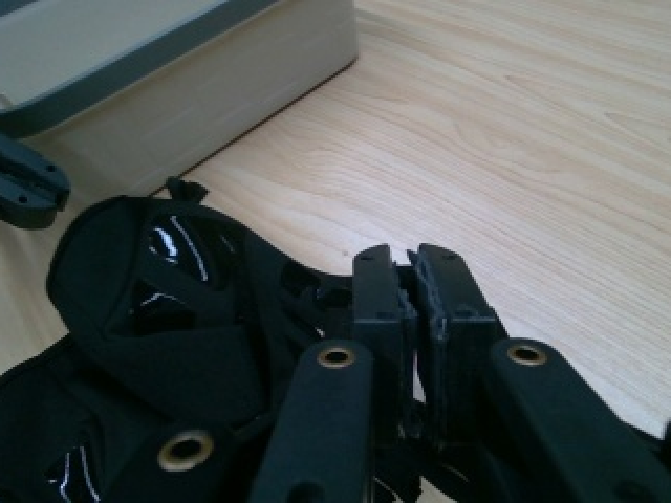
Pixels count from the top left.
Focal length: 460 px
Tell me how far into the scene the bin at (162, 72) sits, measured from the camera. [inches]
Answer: About 10 in from the camera.
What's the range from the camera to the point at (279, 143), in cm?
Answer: Depth: 32 cm.
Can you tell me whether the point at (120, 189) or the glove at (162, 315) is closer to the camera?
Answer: Closer: the glove at (162, 315)
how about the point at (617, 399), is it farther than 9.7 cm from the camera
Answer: yep
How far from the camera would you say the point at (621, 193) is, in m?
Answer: Roughly 0.24 m.
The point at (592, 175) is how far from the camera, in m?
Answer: Depth: 0.25 m.
